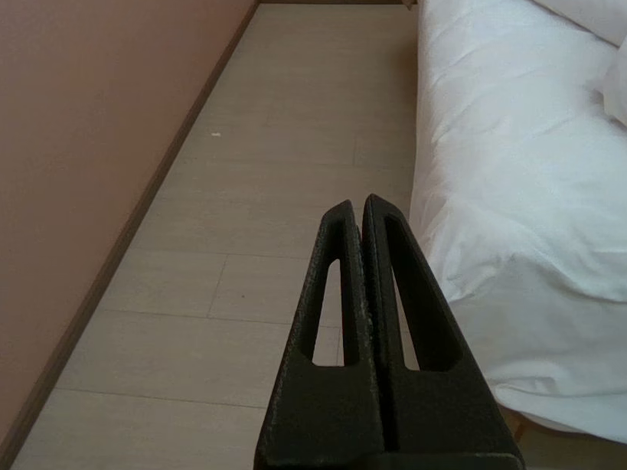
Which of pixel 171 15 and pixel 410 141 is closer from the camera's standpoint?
pixel 171 15

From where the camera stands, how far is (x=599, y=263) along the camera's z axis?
19.22 inches

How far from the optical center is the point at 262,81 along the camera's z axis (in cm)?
196.2

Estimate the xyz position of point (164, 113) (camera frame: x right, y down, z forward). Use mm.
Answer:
(-431, -353, 1448)

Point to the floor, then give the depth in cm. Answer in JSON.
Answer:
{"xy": [254, 186], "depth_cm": 146.4}

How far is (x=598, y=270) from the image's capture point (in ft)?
1.608

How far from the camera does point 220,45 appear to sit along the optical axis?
1938mm

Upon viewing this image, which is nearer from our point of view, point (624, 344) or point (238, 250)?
point (624, 344)

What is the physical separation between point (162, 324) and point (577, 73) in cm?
90.3

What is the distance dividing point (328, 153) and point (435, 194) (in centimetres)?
105.4

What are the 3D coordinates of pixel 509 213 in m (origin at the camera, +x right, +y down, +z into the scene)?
(0.199, -0.021, 0.500)

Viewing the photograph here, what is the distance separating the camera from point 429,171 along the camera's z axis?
24.43 inches

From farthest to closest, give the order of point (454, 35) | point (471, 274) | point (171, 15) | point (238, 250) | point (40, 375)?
point (171, 15) > point (238, 250) > point (40, 375) > point (454, 35) > point (471, 274)

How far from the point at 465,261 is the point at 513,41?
0.424m

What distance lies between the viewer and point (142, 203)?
4.348 ft

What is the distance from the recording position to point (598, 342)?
538 mm

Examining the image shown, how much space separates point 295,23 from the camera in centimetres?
242.1

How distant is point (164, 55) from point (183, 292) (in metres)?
0.703
